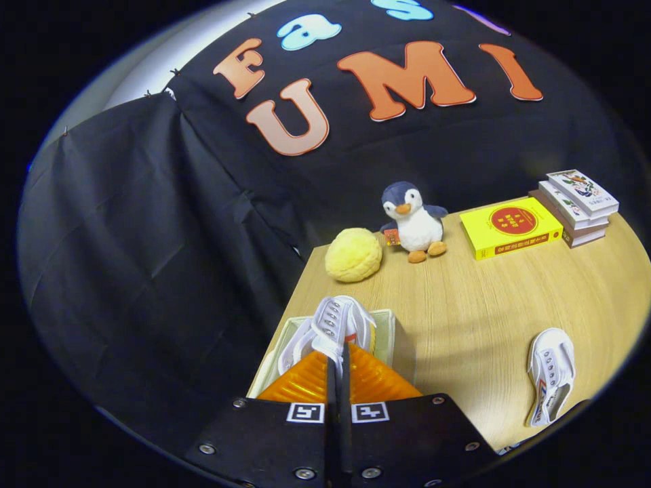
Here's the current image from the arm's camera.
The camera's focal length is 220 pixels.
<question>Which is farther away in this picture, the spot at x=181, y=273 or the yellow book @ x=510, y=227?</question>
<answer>the spot at x=181, y=273</answer>
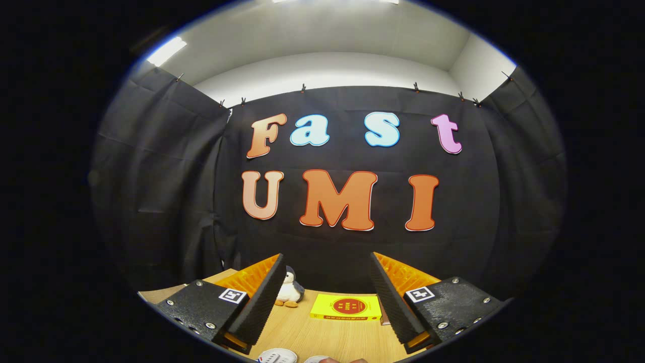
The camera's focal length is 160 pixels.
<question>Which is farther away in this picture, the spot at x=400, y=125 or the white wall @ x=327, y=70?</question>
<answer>the white wall @ x=327, y=70</answer>
